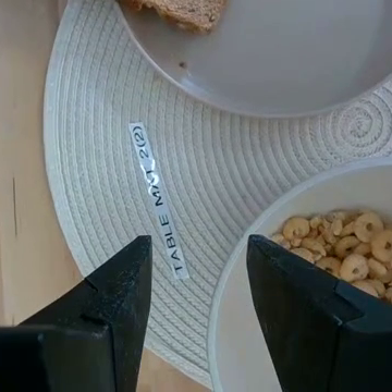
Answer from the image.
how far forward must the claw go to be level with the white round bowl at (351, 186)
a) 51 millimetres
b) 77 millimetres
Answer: a
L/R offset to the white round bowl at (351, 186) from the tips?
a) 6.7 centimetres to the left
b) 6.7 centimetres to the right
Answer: b
